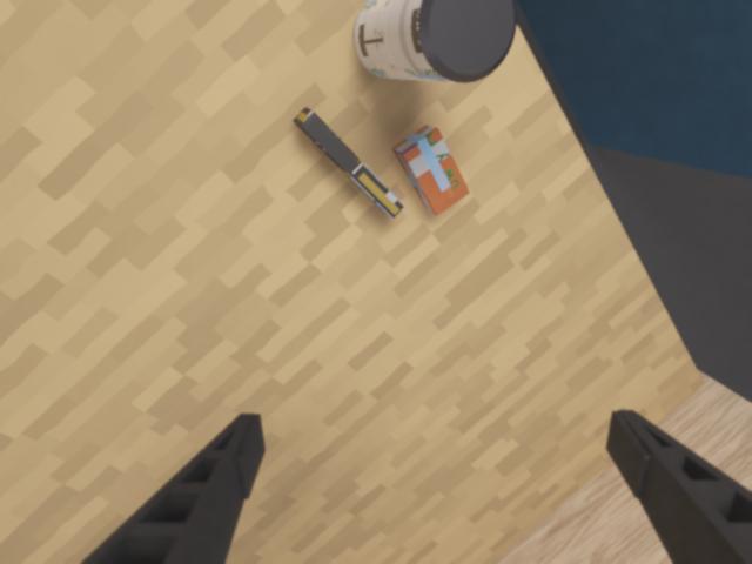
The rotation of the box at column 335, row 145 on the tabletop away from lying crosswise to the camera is 47 degrees.
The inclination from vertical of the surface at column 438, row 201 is 89 degrees.
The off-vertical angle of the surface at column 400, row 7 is 0 degrees.
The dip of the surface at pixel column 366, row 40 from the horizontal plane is 90 degrees.
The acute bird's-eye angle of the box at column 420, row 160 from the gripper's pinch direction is 61 degrees.
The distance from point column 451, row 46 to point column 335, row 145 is 5 inches.
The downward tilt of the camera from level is 61 degrees.
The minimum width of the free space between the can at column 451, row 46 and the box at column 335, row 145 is 2 inches.
